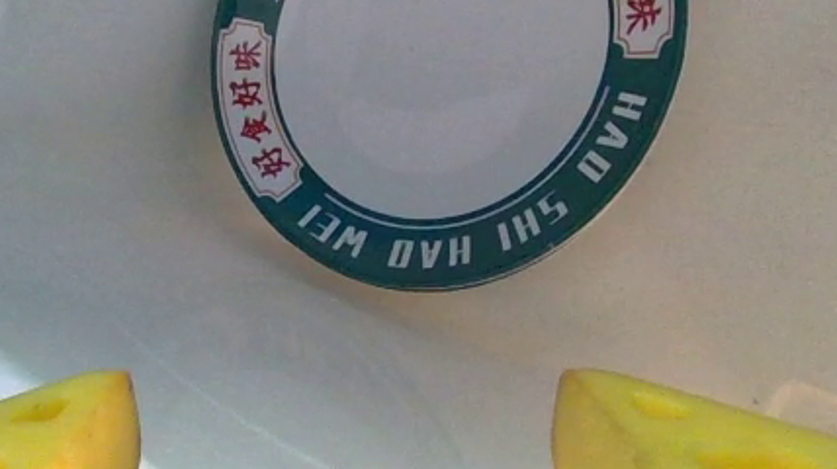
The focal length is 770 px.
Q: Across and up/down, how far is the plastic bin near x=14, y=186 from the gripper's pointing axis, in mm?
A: Move 112 mm left and 63 mm down.
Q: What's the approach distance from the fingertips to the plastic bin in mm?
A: 157 mm in the pointing direction.
